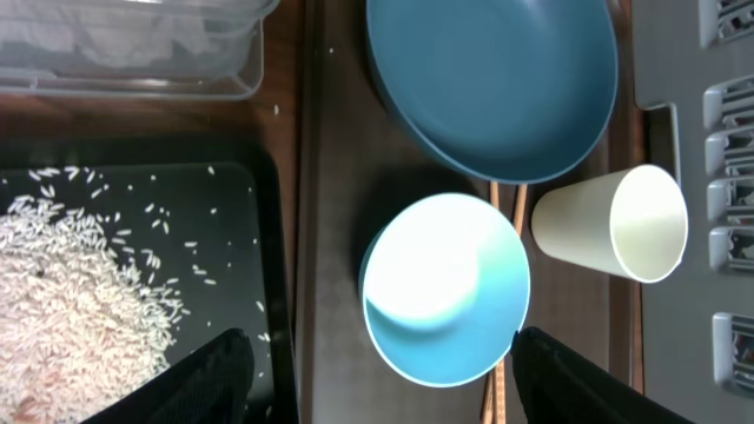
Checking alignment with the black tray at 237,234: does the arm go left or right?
That's left.
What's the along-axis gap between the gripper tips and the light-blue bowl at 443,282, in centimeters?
16.4 cm along the approach axis.
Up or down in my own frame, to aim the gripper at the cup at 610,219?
Move the gripper down.
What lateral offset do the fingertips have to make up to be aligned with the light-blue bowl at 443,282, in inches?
Estimate: 1.9 in right.
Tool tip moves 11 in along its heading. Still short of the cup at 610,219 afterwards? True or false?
False.
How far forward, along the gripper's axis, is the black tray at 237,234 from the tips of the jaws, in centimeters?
Still 13.7 cm.
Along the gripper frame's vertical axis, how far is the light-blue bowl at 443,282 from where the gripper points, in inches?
Shift 4.0 in down.
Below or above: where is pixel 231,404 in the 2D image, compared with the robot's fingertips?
Pixel 231,404 appears below the robot's fingertips in the 2D image.
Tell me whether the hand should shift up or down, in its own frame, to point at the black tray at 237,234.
Move down.
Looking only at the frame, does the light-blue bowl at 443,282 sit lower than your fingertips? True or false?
False.
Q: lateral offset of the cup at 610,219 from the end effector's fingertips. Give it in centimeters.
14.4 cm right, more or less.
